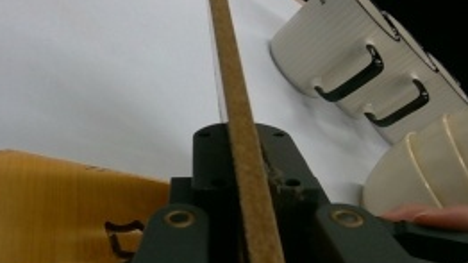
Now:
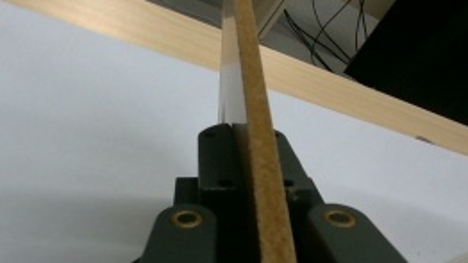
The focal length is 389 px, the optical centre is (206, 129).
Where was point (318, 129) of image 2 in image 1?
out of view
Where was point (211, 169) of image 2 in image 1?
on the gripper
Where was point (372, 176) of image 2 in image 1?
out of view
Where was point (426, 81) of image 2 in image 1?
hidden
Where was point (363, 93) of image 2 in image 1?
out of view
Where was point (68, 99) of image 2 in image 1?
out of view
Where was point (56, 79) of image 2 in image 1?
out of view
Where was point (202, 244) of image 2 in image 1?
on the gripper
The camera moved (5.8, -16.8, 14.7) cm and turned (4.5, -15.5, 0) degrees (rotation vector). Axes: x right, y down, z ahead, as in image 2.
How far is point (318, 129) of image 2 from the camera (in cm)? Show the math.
Same point in image 1: out of view, so can't triangulate
Estimated depth ≈ 32.5 cm
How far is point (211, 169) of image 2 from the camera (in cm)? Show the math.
Same point in image 1: it moves with the camera, so can't triangulate
Estimated depth ≈ 8.8 cm
